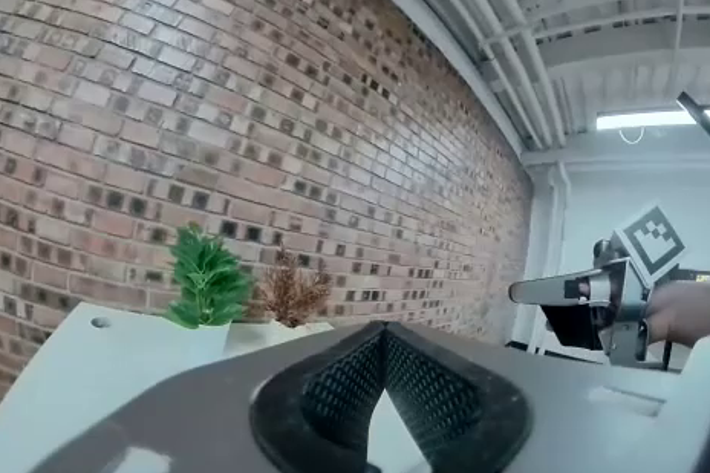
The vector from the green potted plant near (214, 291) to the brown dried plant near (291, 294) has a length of 17.8 centimeters.
